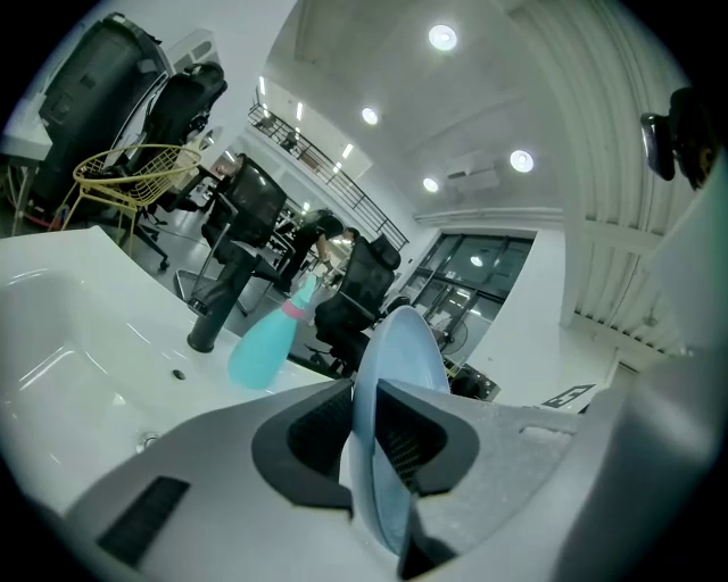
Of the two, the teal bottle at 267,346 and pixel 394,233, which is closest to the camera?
The teal bottle at 267,346 is in front.
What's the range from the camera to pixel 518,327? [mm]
2441 mm, roughly.
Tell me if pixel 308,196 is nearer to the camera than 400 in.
yep
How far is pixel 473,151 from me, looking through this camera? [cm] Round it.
I'd say 310 cm.
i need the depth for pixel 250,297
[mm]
Looks like 1479 mm.
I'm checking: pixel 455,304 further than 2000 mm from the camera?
yep
